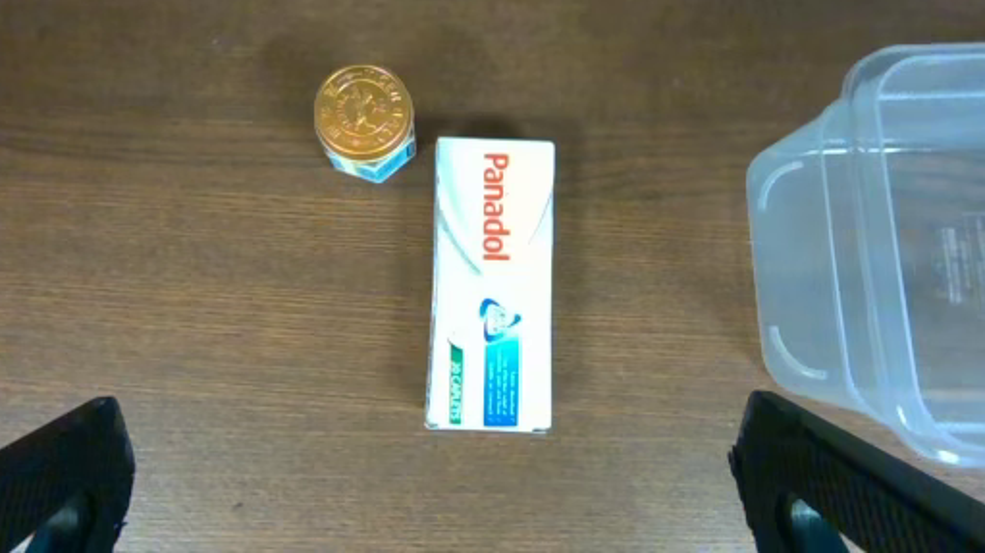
Q1. How far does the camera sit from the white Panadol box at (490, 342)? A rough figure will do.
A1. ~254 mm

Q2. Work out how long the white Panadol box at (490, 342) is. A rough figure will do.
A2. ~118 mm

Q3. How wide is the white Panadol box at (490, 342), so I know how far to open the claw? A rough figure will do.
A3. ~48 mm

Q4. In this picture, how far from the camera is the small gold-lidded jar at (363, 106)? A rough figure will do.
A4. ~249 mm

